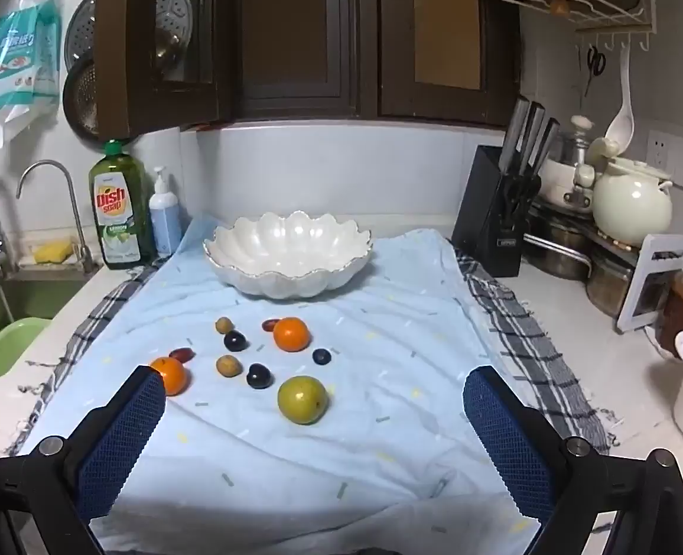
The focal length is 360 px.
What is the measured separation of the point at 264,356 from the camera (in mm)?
432

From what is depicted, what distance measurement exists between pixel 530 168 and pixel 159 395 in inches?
24.80

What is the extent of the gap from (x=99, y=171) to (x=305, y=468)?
600 mm

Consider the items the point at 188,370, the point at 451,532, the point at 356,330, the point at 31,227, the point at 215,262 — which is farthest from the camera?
the point at 31,227

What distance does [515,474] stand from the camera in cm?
7.7

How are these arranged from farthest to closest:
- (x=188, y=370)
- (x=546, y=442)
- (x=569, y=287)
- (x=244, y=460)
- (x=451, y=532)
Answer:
(x=569, y=287), (x=188, y=370), (x=244, y=460), (x=451, y=532), (x=546, y=442)

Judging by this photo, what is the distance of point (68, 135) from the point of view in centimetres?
58.8

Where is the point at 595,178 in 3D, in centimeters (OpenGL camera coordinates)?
(45.5, 16.6, -51.3)

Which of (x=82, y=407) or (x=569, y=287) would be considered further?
(x=569, y=287)

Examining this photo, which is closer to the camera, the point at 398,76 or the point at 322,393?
the point at 322,393

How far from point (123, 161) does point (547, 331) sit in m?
0.776

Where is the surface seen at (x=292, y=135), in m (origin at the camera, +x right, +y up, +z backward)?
(-0.094, 0.277, -0.667)

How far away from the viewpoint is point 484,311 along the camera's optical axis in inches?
21.17

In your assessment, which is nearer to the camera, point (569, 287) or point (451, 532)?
point (451, 532)

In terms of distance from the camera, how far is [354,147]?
69.3 cm

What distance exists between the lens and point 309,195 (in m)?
0.731

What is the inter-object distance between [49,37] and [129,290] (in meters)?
0.601

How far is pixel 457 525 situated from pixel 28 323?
0.922 metres

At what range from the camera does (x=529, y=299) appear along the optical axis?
0.571 metres

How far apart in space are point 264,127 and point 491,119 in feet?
1.723

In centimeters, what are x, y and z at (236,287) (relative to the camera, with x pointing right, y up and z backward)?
(-15.7, -1.6, -53.3)

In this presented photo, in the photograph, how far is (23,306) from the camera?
0.630 metres

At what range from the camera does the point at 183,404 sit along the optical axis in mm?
351
